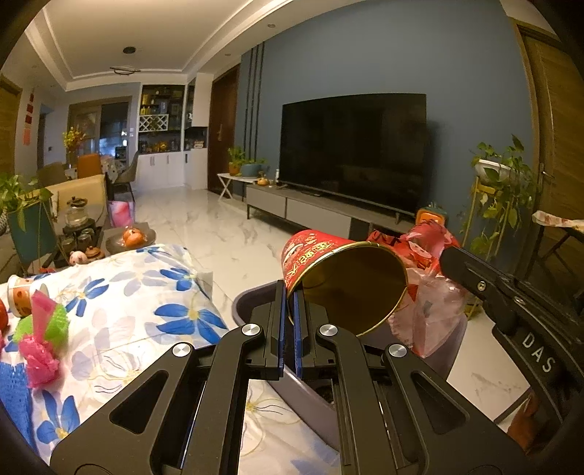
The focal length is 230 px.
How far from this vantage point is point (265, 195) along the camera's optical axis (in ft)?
7.115

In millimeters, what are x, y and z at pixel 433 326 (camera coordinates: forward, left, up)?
(118, -97, -63)

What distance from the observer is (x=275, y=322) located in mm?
86

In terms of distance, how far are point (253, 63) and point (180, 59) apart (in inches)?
69.67

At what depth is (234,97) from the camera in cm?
311.8

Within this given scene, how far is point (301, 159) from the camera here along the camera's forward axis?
6.700ft

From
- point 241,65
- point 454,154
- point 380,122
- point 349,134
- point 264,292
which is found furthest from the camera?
point 241,65

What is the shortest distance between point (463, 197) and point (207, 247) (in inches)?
78.49

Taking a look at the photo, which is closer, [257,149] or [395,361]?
[395,361]

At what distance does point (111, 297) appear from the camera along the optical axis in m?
0.231

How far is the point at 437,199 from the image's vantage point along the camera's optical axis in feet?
4.325

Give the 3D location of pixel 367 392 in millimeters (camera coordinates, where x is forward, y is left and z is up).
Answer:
(49, -22, -45)

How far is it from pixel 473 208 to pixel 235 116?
133.10 inches

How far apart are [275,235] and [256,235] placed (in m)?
0.178

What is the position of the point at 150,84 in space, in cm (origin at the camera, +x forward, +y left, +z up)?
(321.3, 295.4, 315.0)

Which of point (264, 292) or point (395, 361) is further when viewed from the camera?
point (264, 292)

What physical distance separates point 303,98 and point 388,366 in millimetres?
2464

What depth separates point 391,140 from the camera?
1.348 meters

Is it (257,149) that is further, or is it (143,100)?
(143,100)

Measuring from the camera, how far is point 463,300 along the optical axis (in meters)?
0.106

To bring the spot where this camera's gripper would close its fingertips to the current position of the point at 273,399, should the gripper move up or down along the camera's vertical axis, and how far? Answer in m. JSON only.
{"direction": "down", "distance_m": 0.139}

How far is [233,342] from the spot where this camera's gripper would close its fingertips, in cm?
6.3

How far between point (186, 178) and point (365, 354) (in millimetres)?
4998

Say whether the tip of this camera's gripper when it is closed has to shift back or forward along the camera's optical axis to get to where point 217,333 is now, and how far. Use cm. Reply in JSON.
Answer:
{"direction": "forward", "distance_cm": 12.4}

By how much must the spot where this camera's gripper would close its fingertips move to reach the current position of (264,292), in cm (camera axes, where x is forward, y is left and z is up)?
(14.3, 3.2, -3.9)

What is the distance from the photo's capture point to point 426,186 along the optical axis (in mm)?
1363

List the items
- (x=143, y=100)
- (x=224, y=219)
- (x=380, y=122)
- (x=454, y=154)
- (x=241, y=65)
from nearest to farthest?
1. (x=454, y=154)
2. (x=380, y=122)
3. (x=224, y=219)
4. (x=241, y=65)
5. (x=143, y=100)
